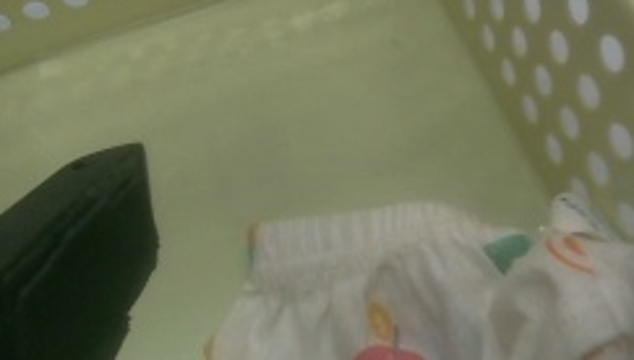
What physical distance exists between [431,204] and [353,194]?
0.087 ft

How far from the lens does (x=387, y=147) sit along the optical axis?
19.6 centimetres

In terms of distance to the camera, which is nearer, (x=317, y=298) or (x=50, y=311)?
(x=50, y=311)

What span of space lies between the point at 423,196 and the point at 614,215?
59mm

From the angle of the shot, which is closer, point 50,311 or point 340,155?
point 50,311

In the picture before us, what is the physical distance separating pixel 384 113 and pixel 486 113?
0.118 ft

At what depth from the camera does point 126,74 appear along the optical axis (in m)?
0.22

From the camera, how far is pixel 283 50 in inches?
8.48

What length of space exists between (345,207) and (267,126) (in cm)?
4.2

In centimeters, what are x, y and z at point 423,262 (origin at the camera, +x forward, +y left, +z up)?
(15.0, -2.8, -2.1)

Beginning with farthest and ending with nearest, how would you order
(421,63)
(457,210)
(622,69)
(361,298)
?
(421,63), (457,210), (361,298), (622,69)

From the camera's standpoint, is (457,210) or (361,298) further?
(457,210)

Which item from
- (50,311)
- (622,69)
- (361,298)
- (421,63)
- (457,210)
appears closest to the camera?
(50,311)

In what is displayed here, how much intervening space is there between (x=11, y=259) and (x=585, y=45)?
127 millimetres

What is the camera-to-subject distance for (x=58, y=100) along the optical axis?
0.22 m

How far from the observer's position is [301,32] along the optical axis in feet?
0.71

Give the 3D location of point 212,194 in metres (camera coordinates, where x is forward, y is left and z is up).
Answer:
(0.197, 0.035, -0.005)

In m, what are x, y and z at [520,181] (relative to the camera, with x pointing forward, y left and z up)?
(0.185, -0.068, 0.000)

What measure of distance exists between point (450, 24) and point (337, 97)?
0.05 metres

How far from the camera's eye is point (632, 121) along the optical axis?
12.5cm

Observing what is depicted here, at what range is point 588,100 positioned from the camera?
140 millimetres

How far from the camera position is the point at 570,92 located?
147 millimetres

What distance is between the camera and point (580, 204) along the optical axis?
0.16 m
